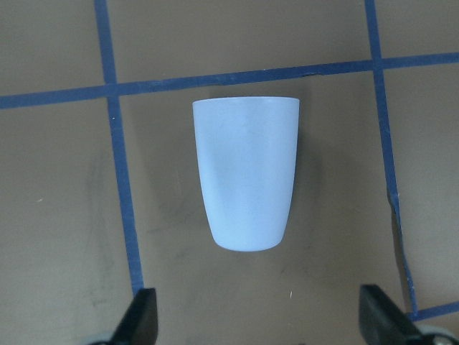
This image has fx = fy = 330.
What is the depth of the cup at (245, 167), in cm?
22.3
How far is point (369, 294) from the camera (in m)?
0.135
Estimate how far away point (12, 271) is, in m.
0.261
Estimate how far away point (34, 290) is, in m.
0.264
